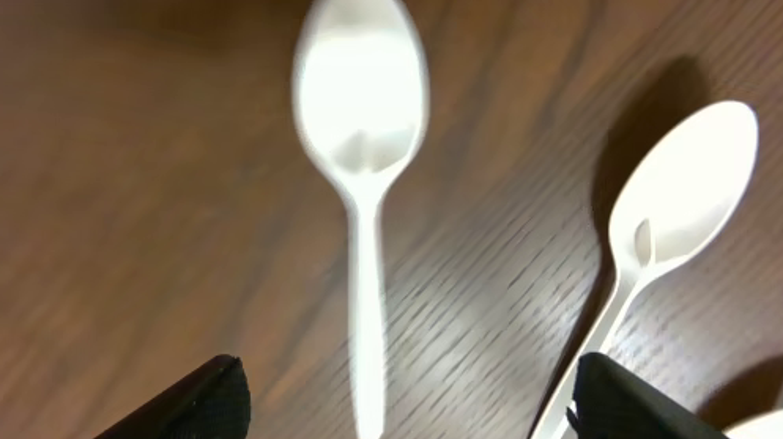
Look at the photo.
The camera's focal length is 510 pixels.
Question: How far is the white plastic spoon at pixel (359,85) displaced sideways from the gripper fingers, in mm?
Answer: left 13 millimetres

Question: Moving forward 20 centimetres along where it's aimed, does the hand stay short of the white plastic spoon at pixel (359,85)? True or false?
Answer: false

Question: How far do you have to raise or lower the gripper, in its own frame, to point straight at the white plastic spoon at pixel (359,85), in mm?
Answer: up 41 millimetres

